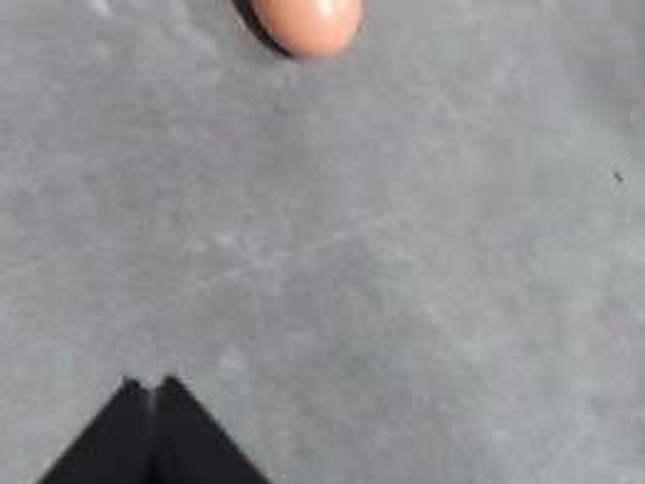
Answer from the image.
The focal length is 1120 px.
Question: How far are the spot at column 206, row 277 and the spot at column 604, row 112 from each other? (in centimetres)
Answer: Roughly 27.8 centimeters.

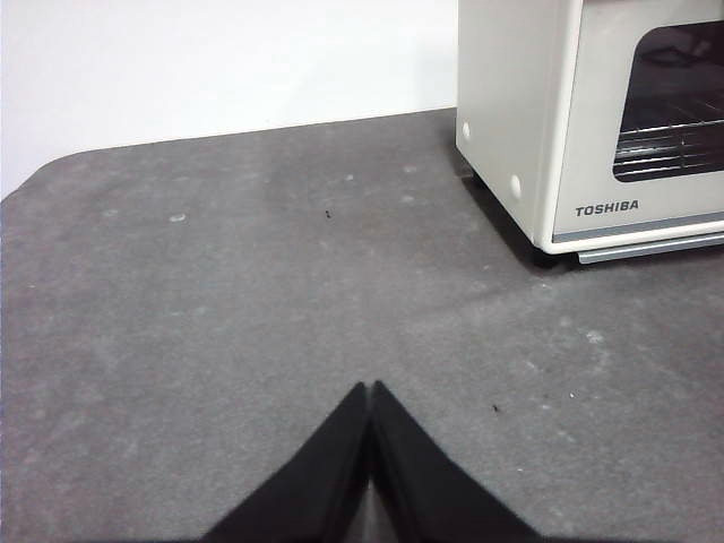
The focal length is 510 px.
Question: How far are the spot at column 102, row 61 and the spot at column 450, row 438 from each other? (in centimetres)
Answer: Roughly 61.1 centimeters.

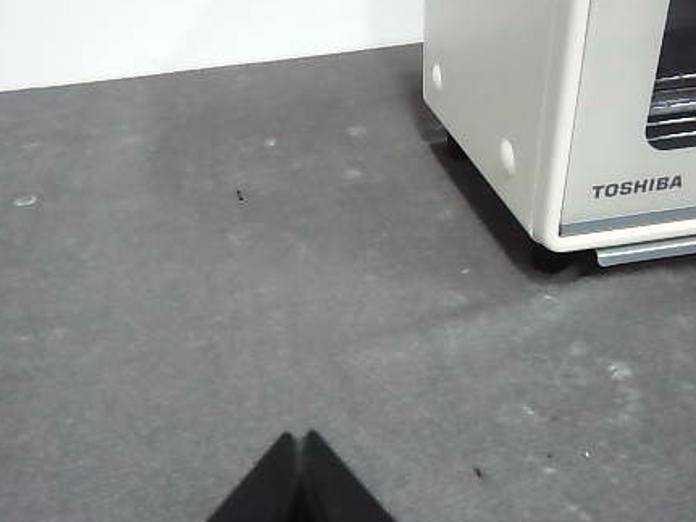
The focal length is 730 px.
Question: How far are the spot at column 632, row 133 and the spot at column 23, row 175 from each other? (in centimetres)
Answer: Roughly 39.9 centimeters.

